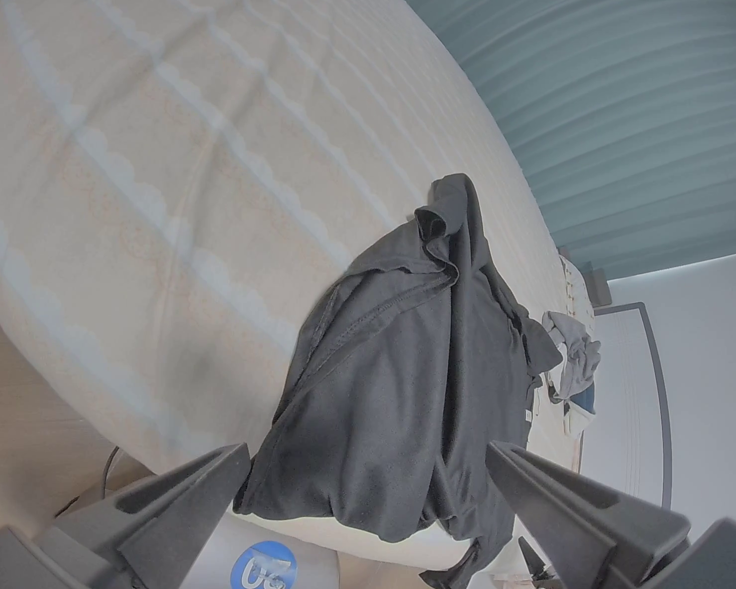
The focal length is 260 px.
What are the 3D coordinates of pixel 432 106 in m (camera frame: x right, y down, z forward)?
(0.118, -0.349, 0.415)

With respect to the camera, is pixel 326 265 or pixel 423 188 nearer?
pixel 326 265

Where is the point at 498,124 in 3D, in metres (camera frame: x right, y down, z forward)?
(0.724, -0.966, 1.223)

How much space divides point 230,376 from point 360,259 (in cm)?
12.2

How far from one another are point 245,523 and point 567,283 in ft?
5.065

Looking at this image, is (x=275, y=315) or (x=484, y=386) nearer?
(x=275, y=315)

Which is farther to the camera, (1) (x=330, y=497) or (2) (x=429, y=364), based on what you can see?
(2) (x=429, y=364)

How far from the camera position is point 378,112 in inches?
10.90

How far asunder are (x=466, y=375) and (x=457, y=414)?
0.126ft

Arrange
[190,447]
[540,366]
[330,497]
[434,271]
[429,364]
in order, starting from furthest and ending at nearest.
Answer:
[540,366]
[434,271]
[429,364]
[330,497]
[190,447]

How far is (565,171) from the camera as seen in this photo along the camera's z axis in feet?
3.917

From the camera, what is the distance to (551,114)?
104.9 centimetres

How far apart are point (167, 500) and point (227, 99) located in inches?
9.03

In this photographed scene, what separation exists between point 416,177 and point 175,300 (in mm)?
277

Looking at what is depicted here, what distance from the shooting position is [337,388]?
0.513ft

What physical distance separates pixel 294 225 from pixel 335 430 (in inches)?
5.42

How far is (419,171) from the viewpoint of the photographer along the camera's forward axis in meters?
0.303

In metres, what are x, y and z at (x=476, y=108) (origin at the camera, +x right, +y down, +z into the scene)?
(0.366, -0.641, 0.747)

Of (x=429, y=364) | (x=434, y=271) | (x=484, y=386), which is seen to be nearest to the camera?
(x=429, y=364)

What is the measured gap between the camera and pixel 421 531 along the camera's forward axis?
17.6 cm

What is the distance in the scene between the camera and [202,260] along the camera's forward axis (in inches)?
4.92

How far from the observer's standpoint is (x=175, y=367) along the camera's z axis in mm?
104

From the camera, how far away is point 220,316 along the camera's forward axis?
0.410 feet
